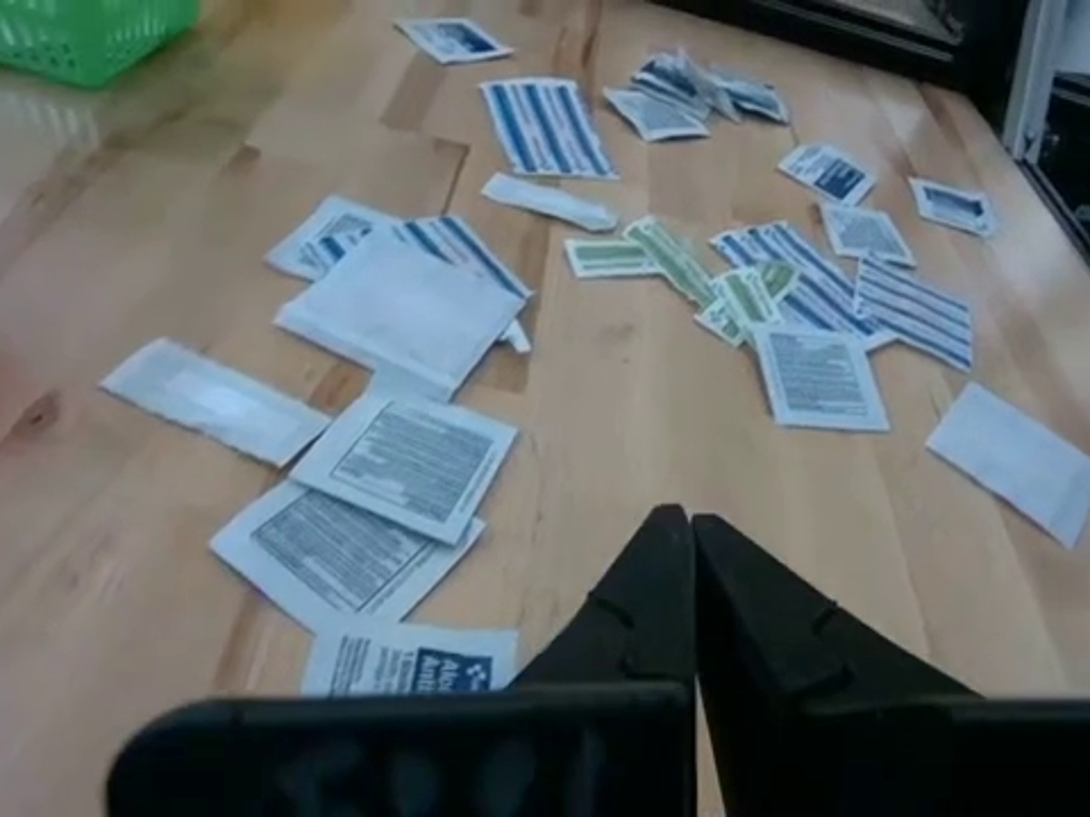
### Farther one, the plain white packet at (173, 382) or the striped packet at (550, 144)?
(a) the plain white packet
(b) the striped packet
(b)

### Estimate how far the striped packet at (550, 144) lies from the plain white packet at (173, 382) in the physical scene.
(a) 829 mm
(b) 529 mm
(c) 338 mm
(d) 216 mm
(d)

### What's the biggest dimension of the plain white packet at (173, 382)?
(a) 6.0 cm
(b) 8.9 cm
(a)

